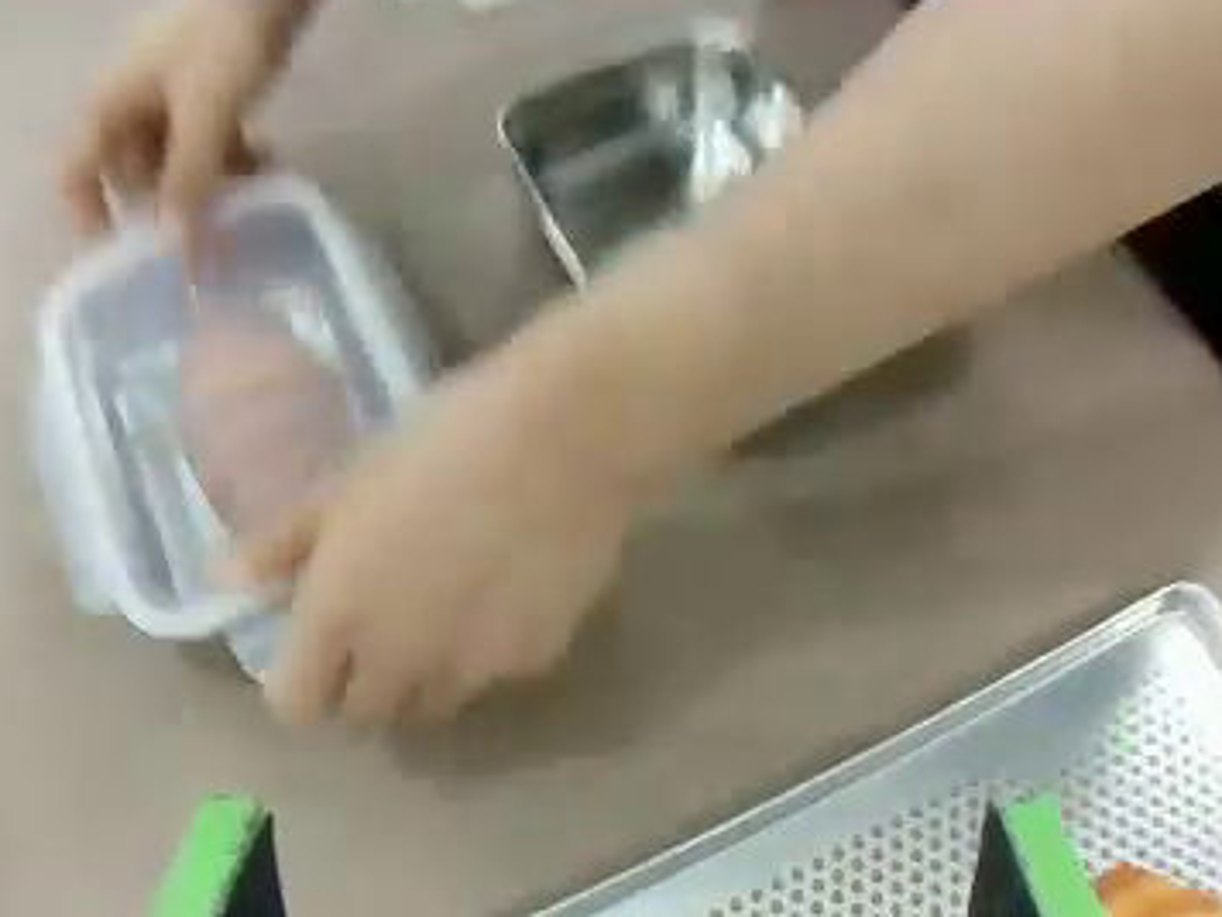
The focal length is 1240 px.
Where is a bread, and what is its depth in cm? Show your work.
Position in the image: (266, 413)
Endpoints: (193, 462), (307, 347)
Size in the image = √((307 - 193)² + (462 - 347)²) = 162 px
Actual size ≈ 6.6 cm
Depth = focal length × actual size / size in the image = 1240 × 6.6 / 162 = 50.5 cm
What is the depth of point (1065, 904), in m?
0.107
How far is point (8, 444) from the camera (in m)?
0.529
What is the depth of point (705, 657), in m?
0.463
